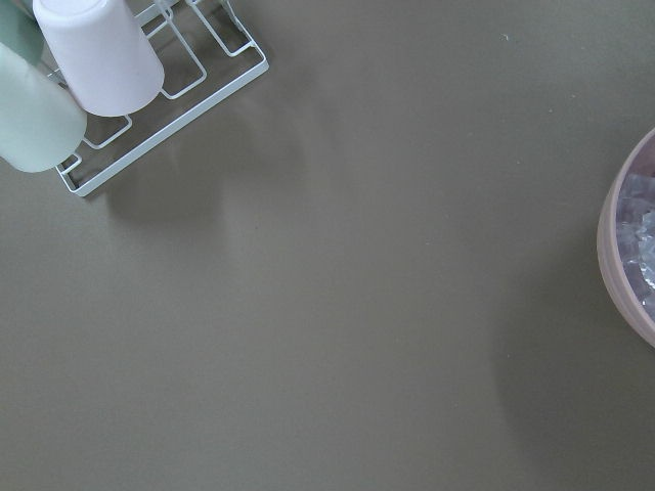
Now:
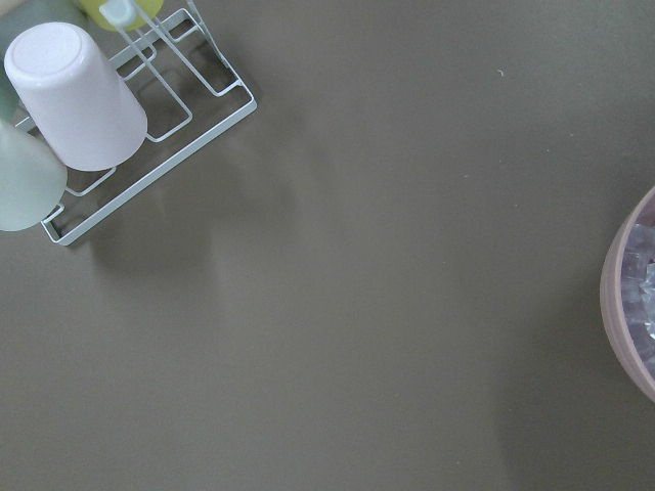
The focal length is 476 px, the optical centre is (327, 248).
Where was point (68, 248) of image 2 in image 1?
[84, 199]
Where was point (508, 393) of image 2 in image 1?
[506, 340]
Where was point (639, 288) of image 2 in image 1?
[635, 234]
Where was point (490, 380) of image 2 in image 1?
[489, 327]
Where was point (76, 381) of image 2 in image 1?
[89, 324]
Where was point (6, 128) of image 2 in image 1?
[32, 70]
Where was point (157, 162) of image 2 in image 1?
[171, 117]
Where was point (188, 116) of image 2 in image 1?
[203, 74]
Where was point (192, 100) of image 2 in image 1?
[207, 60]
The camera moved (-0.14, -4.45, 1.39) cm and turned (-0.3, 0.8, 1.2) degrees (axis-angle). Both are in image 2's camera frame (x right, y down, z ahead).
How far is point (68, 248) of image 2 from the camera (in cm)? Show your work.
In image 1: (84, 199)
Lens distortion: small
With the camera's turn undone = (84, 199) rotated by (0.3, -0.8, -1.2) degrees = (74, 201)
Shift in y = 201 - 248 = -47 px
Pixels from centre = 201 - 248 = -47 px
Depth = (focal length × move down - pixels from centre × move ahead) / shift = (476 × (-4.45) - (-47) × 1.39) / (-47) = (-2118.2 - (-65.33)) / (-47) = -2052.87 / (-47) = 43.7 cm
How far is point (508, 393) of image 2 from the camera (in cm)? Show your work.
In image 1: (506, 340)
Lens distortion: small
With the camera's turn undone = (506, 340) rotated by (0.3, -0.8, -1.2) degrees = (500, 333)
Shift in y = 333 - 393 = -60 px
Pixels from centre = 333 - 248 = 85 px
Depth = (focal length × move down - pixels from centre × move ahead) / shift = (476 × (-4.45) - 85 × 1.39) / (-60) = (-2118.2 - 118.15) / (-60) = -2236.35 / (-60) = 37.3 cm
